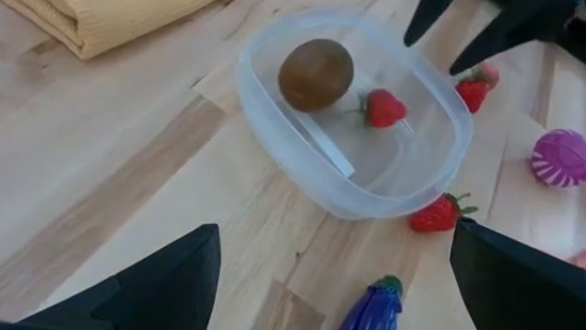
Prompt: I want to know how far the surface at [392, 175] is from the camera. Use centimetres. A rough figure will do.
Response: Roughly 33 centimetres.

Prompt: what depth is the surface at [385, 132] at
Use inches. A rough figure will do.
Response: Roughly 14 inches.

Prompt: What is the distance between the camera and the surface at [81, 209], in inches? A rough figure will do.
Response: Roughly 9 inches.

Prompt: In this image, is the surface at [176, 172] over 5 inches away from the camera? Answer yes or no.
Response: Yes.

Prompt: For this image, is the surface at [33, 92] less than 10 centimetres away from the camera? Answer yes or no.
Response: No.

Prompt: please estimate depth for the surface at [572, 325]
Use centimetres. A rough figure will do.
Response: Roughly 6 centimetres.

